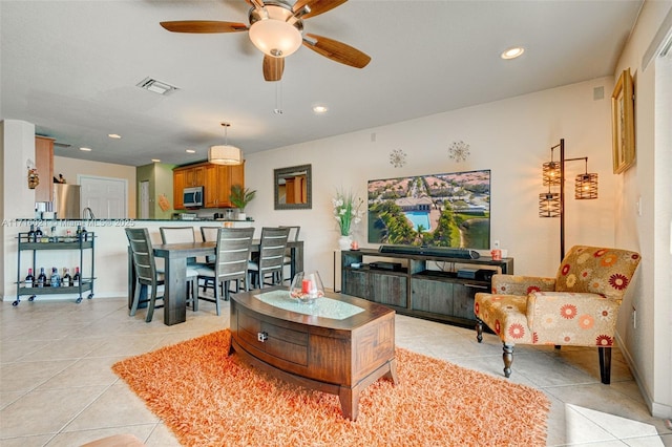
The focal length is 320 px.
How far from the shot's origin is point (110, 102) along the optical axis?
3.52 meters

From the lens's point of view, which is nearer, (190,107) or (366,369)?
(366,369)

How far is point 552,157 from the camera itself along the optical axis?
3.23 metres

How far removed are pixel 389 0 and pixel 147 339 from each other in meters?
3.22

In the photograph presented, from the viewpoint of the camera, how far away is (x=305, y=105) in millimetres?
3639

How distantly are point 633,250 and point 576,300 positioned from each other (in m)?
0.63

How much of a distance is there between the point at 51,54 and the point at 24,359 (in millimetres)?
2358

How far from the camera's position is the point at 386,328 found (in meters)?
1.94

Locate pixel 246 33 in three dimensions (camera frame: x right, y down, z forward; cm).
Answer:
(-63, -134, 225)

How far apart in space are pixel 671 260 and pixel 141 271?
430 centimetres

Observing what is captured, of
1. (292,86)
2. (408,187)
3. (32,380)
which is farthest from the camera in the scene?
(408,187)

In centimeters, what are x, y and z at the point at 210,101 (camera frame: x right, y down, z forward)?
(-137, -133, 348)

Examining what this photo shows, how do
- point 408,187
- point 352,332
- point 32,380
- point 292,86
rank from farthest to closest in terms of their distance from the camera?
point 408,187, point 292,86, point 32,380, point 352,332

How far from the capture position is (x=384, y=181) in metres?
4.23

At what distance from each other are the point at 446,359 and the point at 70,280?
475 cm

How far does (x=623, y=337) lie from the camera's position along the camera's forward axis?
8.33 ft

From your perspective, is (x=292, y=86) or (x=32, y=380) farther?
(x=292, y=86)

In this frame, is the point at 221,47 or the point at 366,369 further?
the point at 221,47

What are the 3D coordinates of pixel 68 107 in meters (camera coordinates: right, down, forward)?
(-3.06, -1.33, 3.65)

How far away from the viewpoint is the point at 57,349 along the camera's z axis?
2.61m

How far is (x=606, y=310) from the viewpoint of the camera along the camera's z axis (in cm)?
204

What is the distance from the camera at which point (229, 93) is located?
3.28 meters

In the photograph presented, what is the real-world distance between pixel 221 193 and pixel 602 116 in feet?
19.2
